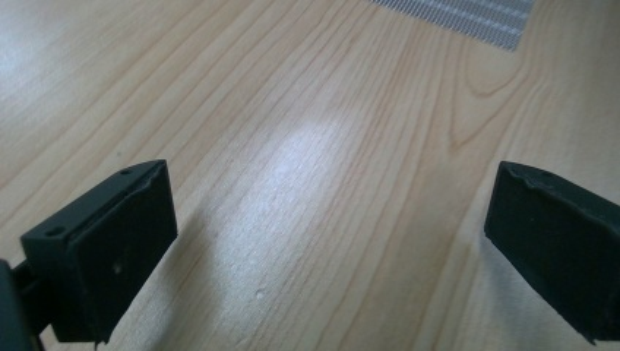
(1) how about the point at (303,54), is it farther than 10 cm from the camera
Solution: yes
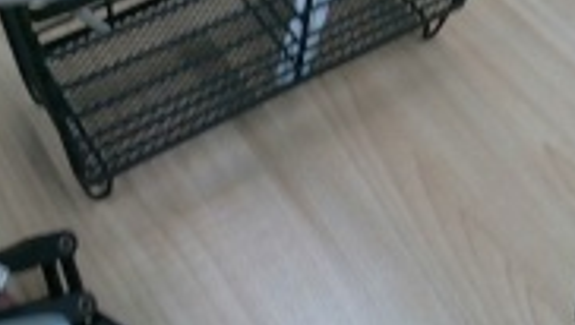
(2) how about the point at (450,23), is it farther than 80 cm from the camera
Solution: no
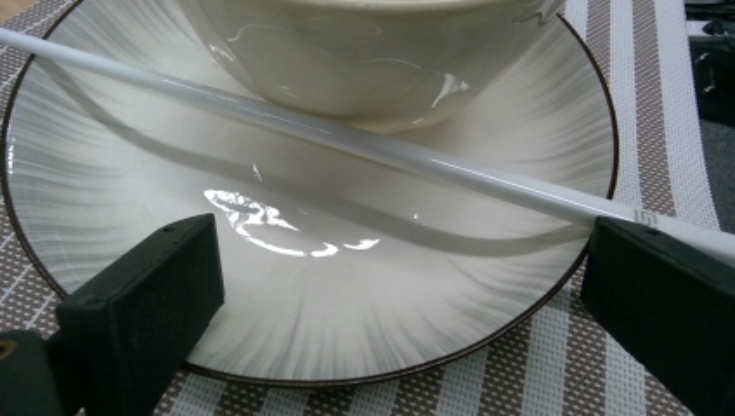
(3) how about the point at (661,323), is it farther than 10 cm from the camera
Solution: no
